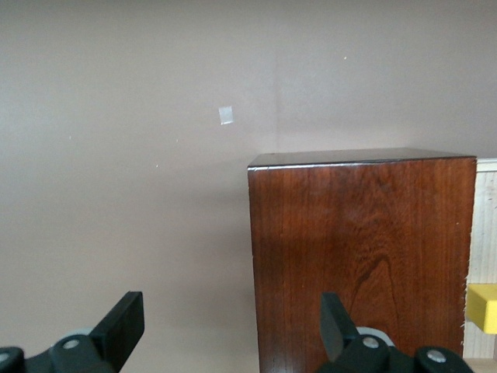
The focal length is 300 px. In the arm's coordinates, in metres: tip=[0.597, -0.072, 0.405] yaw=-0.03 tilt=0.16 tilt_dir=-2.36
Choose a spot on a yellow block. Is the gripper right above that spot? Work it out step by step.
Yellow block: at (482, 294)
Where the gripper would land: (260, 207)
Gap right in the image ≈ 0.294 m
Gap up in the image ≈ -0.133 m
Image right, in the arm's axes = (cos(yaw), sin(yaw)) = (cos(-0.03), sin(-0.03)) = (1.000, -0.030)
Image up, in the arm's axes = (-sin(yaw), cos(yaw)) = (0.030, 1.000)
Move = gap right · image right + gap up · image up = 0.294 · (1.000, -0.030) + (-0.133) · (0.030, 1.000) = (0.290, -0.142) m
Goal = tip + move = (0.597, -0.072) + (0.290, -0.142) = (0.887, -0.214) m
Distance to move = √(0.290² + (-0.142)²) = 0.323 m
Lined up (within 0.02 m)? 0.323 ≥ 0.02, so no
